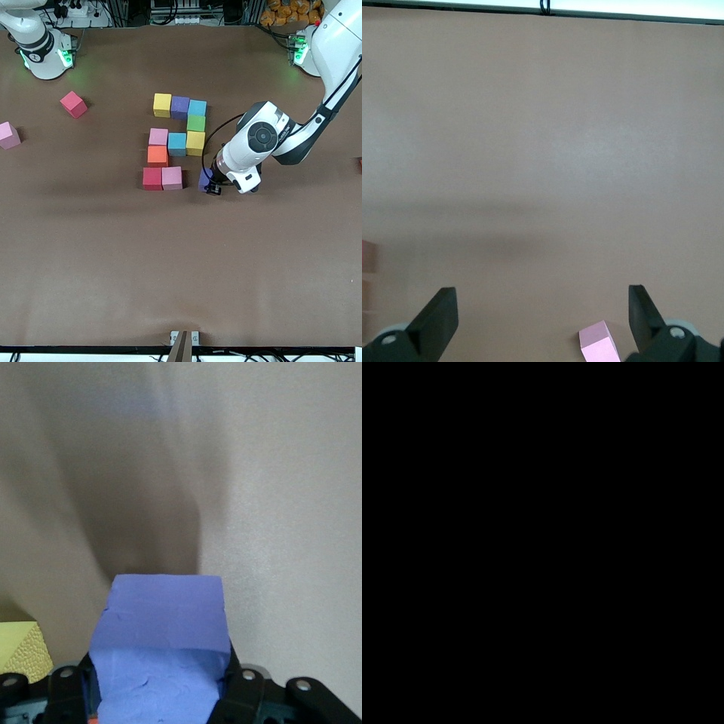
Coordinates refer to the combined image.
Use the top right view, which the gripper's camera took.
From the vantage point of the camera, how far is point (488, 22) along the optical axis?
607 mm

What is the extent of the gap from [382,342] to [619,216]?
54.5 cm

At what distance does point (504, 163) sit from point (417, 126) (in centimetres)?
19.6

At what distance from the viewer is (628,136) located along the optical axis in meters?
0.599

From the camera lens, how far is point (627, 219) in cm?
60.3

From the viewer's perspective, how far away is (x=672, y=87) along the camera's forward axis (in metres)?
0.592

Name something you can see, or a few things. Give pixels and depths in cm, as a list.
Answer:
- loose pink block (598,342): 54.9 cm

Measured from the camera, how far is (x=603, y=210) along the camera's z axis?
0.605 metres

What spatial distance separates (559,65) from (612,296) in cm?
49.6

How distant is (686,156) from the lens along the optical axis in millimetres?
594

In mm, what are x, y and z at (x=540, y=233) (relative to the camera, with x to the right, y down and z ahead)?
(-5, 111, 612)

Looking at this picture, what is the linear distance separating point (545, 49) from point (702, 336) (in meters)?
0.695

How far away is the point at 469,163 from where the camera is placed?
0.615 meters

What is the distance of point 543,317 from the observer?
2.020 feet

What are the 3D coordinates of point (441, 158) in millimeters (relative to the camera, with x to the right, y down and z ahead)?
(-209, -48, 617)
